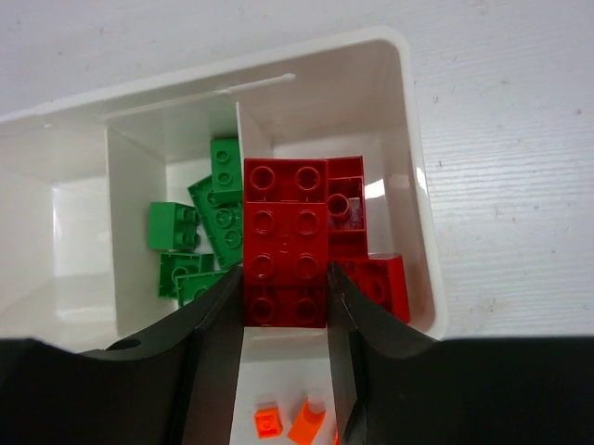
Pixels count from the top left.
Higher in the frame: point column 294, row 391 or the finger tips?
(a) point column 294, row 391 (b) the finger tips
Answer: (b) the finger tips
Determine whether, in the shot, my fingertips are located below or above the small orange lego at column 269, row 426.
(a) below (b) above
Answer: (b) above
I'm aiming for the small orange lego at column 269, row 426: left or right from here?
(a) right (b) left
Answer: (b) left
